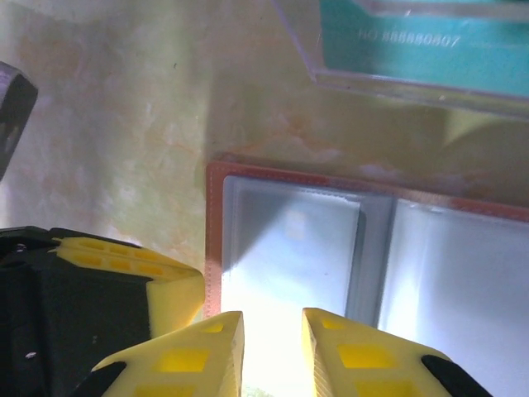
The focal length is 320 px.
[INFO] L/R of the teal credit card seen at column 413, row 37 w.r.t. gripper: Right
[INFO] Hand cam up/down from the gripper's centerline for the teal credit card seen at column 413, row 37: Up
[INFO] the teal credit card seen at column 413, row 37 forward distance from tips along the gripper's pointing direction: 30 millimetres
